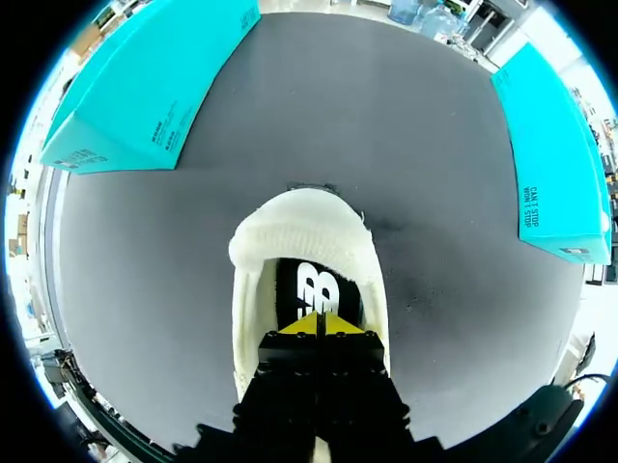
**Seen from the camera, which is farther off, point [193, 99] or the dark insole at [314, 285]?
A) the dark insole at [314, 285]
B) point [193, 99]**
B) point [193, 99]

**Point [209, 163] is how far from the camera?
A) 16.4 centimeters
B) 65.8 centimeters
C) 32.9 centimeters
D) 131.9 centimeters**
A) 16.4 centimeters

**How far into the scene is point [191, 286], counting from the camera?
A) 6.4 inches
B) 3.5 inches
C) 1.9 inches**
A) 6.4 inches

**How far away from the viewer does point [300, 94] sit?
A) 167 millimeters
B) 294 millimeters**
A) 167 millimeters

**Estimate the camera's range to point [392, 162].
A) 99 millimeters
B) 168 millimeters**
B) 168 millimeters

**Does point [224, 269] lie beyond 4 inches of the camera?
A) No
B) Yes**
B) Yes

